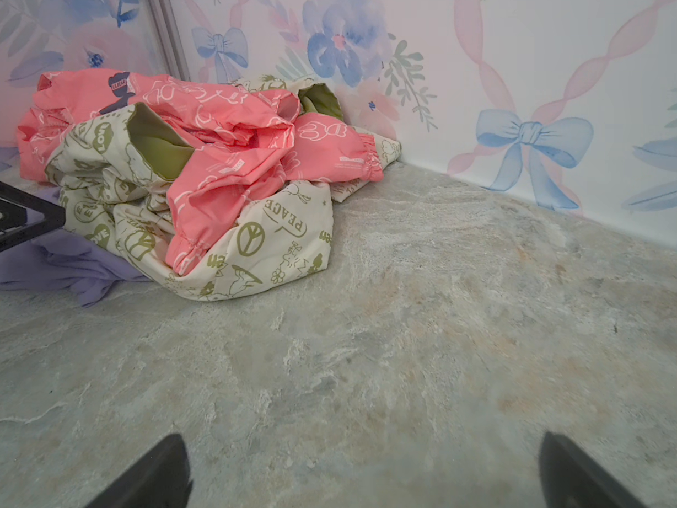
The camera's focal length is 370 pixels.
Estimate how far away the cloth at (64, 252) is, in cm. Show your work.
True size: about 6.1 cm
Edges: (57, 289), (68, 232)
Size in the image = sqrt((68 - 57)^2 + (289 - 232)^2) = 58 px
Distance from the camera = focal length * true size / size in the image = 370 * 6.1 / 58 = 38.9 cm
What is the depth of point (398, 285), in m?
0.392
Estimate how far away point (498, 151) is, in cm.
52.5
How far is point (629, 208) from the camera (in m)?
0.475
